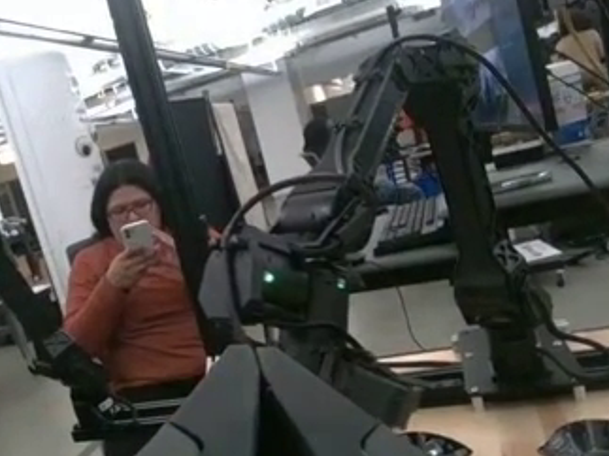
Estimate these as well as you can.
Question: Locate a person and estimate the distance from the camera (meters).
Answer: (142, 304), 1.4 metres

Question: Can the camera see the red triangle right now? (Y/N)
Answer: N.

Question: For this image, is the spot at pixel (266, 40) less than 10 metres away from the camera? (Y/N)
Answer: Y.

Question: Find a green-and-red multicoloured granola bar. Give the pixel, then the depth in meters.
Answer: Not in view.

